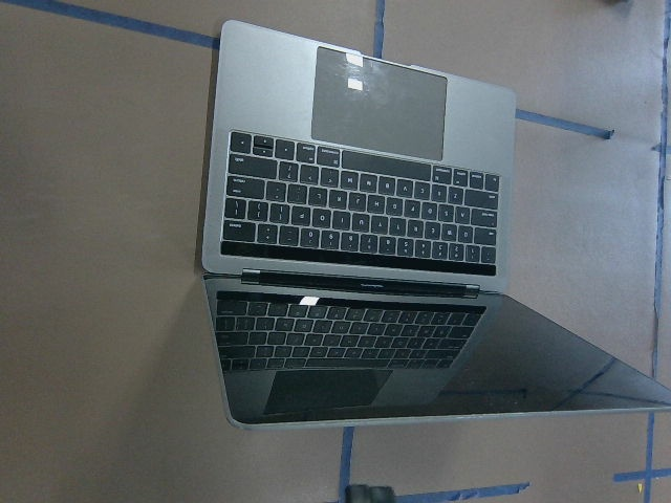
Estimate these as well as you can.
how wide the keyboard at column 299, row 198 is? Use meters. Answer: It's about 0.102m across.
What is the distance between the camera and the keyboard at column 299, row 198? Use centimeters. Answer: Approximately 42.6cm.
